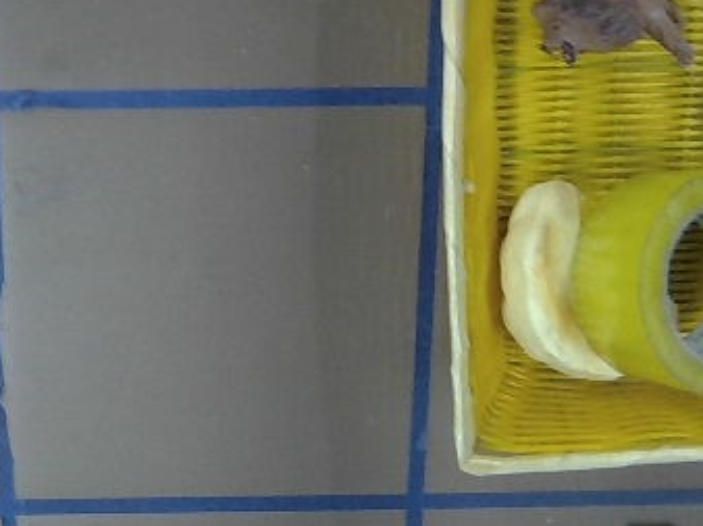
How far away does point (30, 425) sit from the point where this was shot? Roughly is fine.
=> approx. 54 cm
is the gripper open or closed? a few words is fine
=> can't tell, no gripper in view
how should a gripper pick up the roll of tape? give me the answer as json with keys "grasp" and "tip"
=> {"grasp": "pinch the wall of the roll with one finger inside the hole", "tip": "lift gently so it doesn't drag the things next to it"}
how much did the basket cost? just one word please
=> unknown
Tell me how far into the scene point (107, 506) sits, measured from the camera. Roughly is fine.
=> approx. 56 cm
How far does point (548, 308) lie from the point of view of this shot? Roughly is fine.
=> approx. 49 cm
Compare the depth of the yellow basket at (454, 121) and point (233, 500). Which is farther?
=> point (233, 500)
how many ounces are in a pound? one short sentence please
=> there are 16 ounces in a pound.
